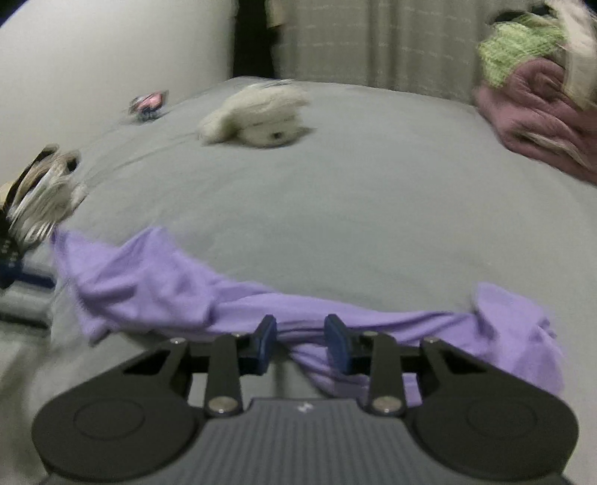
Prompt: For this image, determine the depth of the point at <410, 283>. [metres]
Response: 0.249 m

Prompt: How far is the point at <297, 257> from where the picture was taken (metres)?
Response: 0.281 m

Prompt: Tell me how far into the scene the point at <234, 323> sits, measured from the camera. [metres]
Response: 0.182 m

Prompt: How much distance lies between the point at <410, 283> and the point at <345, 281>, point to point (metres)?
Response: 0.062 m

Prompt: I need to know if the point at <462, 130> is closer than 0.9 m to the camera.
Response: yes

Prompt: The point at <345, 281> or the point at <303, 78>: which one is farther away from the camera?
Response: the point at <303, 78>

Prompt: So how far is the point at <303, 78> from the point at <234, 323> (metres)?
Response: 2.761 m

